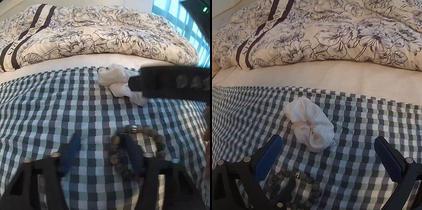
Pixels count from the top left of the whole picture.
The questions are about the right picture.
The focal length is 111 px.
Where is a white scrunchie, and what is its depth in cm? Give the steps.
Position in the image: (311, 123)
Endpoints: (294, 132), (326, 116)
Size in pixels = sqrt((326 - 294)^2 + (132 - 116)^2) = 36 px
Physical size: about 5.3 cm
Depth = focal length * physical size / size in pixels = 111 * 5.3 / 36 = 16.3 cm
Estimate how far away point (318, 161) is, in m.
0.15
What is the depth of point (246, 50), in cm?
34.2
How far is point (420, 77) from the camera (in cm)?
21.0
